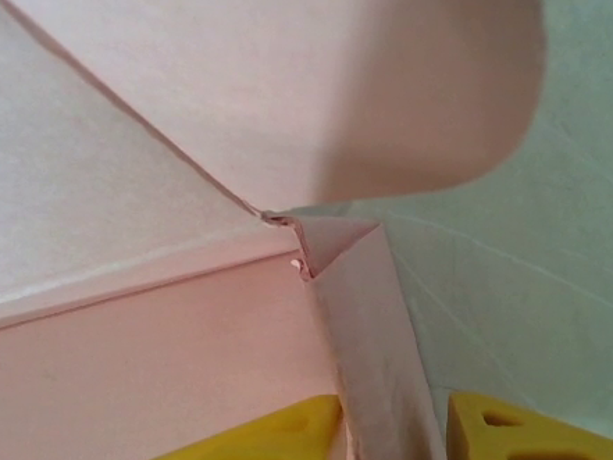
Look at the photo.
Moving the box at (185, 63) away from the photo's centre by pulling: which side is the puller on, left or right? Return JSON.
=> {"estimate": "left"}
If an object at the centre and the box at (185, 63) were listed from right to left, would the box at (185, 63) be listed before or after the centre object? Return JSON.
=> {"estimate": "after"}
